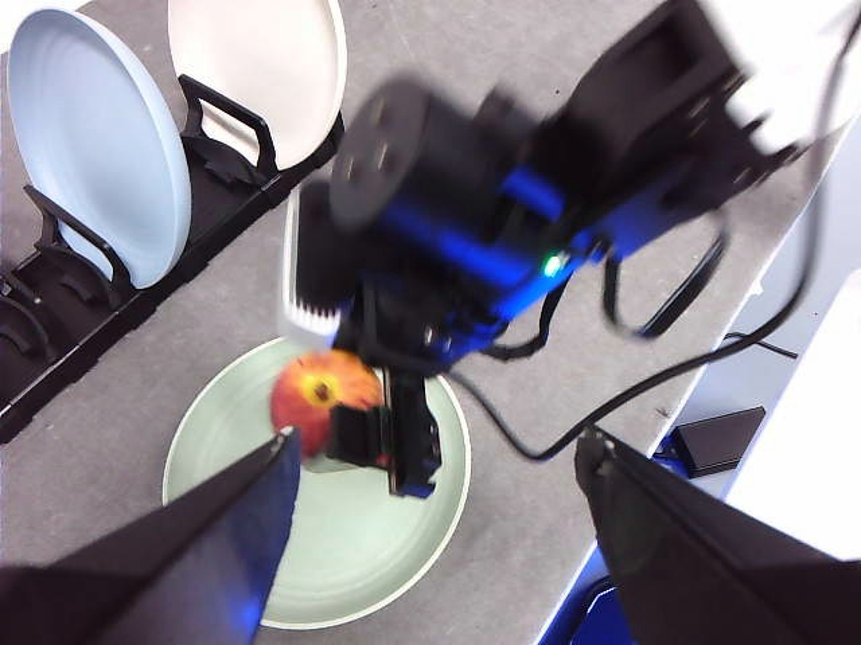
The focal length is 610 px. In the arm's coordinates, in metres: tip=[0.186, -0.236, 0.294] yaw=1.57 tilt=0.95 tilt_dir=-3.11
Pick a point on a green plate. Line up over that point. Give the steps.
Green plate: pixel (363, 544)
Going straight down, the gripper lands at: (465, 633)
Gap right in the image ≈ -0.064 m
Gap up in the image ≈ 0.051 m
Image right, in the arm's axes = (cos(yaw), sin(yaw)) = (cos(1.57), sin(1.57)) = (0.001, 1.000)
Image up, in the arm's axes = (-sin(yaw), cos(yaw)) = (-1.000, 0.001)
Move = gap right * image right + gap up * image up = -0.064 * (0.001, 1.000) + 0.051 * (-1.000, 0.001) = (-0.051, -0.064) m
New position = tip + move = (0.186, -0.236) + (-0.051, -0.064) = (0.135, -0.300) m
Distance to move = sqrt((-0.051)^2 + (-0.064)^2) = 0.082 m
Lined up before moving (within 0.02 m)? 0.082 >= 0.02, so no
